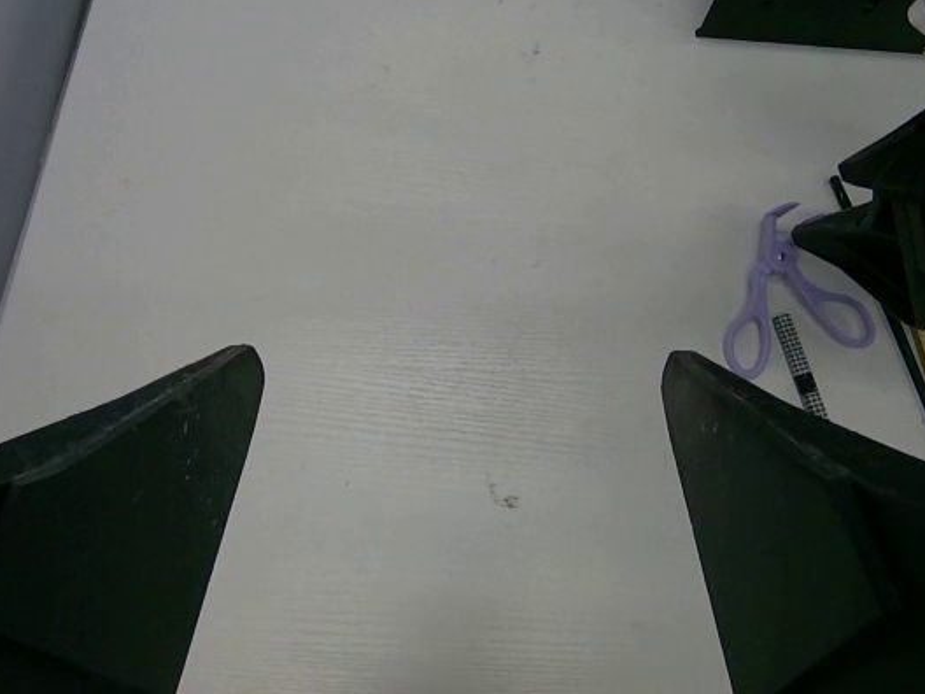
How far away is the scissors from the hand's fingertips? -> 0.310 m.
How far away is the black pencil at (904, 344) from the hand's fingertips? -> 0.339 m.
